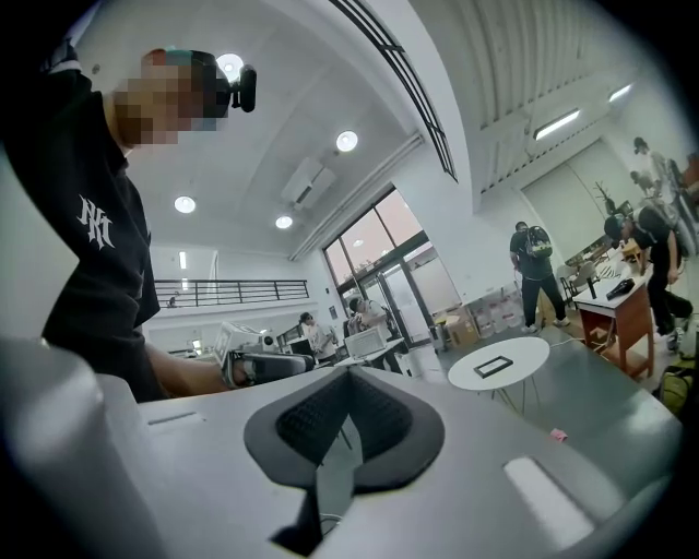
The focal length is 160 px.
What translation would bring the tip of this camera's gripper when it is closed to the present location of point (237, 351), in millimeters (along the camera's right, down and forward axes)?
(-164, 51, 110)

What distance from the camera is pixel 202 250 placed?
4.579 meters

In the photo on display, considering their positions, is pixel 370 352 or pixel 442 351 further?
pixel 442 351

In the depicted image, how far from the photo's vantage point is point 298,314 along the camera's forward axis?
576.1 centimetres

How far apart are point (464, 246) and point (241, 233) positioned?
22.355 feet

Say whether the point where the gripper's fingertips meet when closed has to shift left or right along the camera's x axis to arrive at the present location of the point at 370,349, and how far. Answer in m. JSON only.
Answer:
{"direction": "right", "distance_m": 0.254}

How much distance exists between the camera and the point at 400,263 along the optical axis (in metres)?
4.493

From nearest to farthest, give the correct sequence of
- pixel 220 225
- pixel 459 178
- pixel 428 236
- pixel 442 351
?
pixel 459 178 → pixel 442 351 → pixel 428 236 → pixel 220 225

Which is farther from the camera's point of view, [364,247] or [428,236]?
[364,247]

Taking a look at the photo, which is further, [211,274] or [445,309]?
[211,274]

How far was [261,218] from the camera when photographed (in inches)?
211.61

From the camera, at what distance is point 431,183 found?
3.534 m

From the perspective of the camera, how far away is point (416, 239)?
13.556ft

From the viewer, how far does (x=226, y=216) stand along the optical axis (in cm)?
463.2

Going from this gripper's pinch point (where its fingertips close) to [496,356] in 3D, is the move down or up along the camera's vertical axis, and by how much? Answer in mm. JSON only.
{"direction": "down", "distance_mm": 308}

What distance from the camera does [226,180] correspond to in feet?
11.878

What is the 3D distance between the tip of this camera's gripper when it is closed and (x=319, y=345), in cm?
298.6

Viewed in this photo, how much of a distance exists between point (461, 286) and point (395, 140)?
14.793 ft

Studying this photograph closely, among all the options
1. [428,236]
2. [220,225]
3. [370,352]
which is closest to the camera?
[370,352]

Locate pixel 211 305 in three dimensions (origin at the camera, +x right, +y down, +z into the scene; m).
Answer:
(-3.760, 0.586, 3.749)

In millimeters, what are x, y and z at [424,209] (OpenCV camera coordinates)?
(1890, -1872, 3726)

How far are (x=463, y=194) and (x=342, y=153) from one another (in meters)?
3.580

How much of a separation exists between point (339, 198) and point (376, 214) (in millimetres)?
1442

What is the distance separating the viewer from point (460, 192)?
3115 mm

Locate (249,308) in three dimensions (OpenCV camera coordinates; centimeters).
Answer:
(-286.5, 71.4, 434.2)

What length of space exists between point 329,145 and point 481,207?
4.261 meters

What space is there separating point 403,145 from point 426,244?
2700 mm
